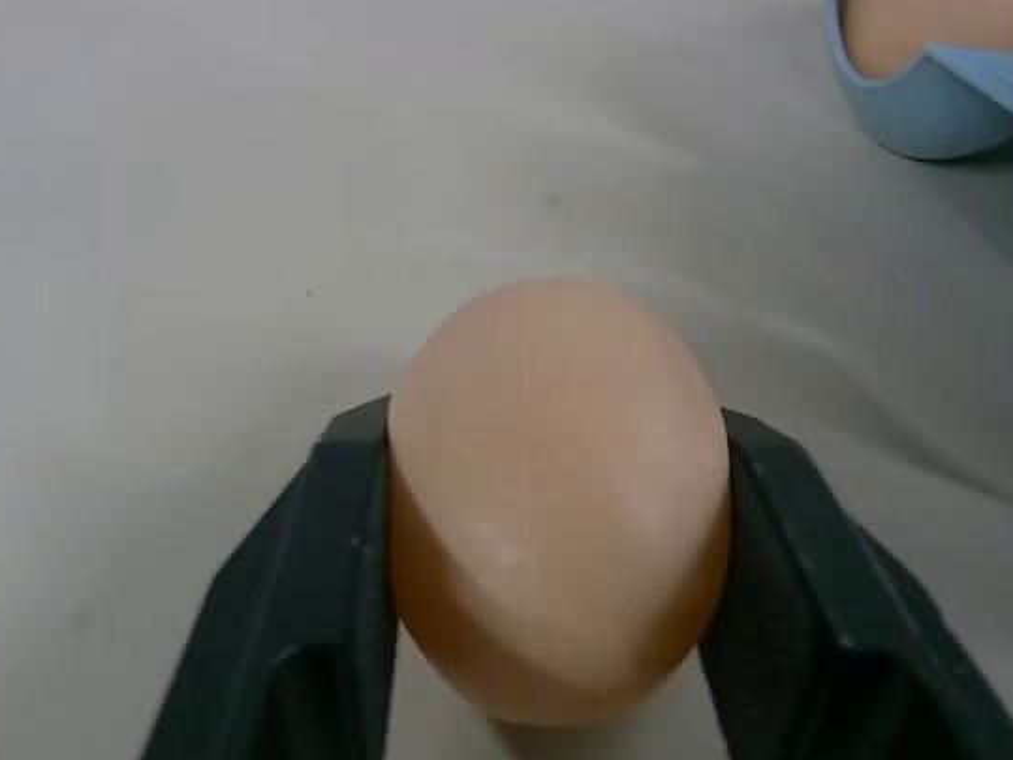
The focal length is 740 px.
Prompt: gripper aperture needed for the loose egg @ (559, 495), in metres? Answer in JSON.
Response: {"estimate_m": 0.034}

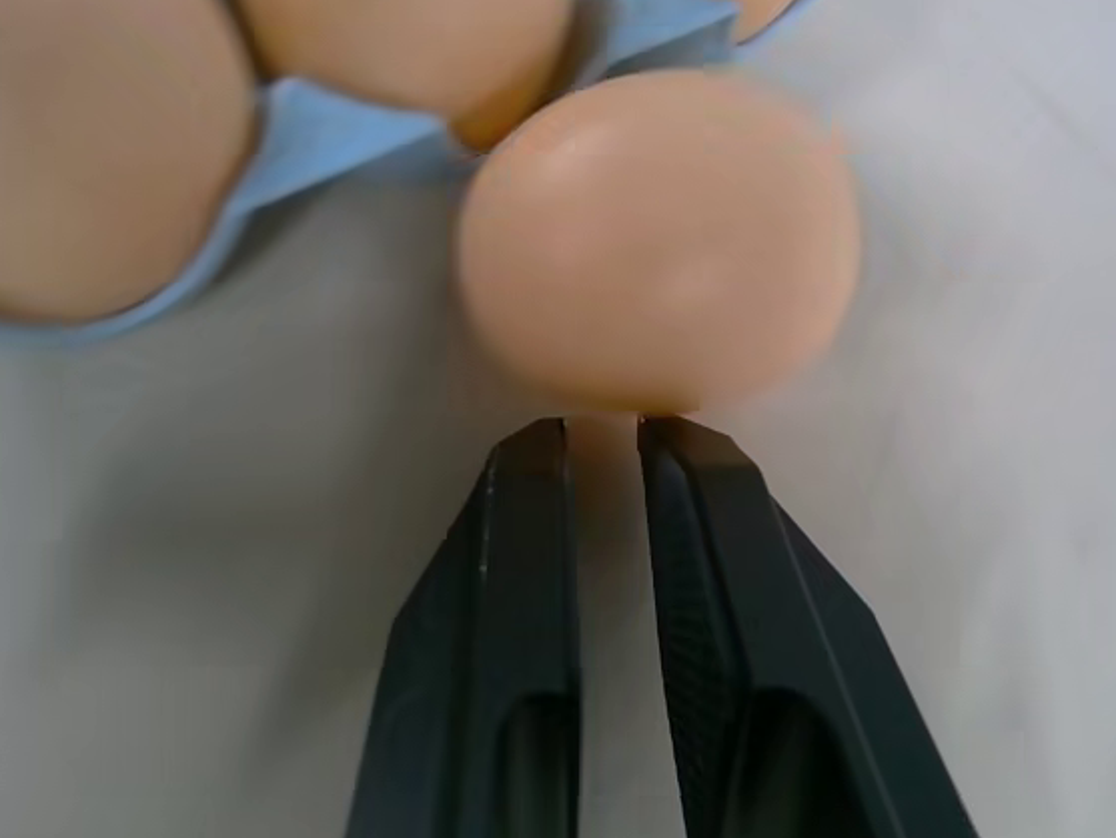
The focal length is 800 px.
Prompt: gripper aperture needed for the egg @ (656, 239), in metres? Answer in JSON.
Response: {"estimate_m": 0.047}

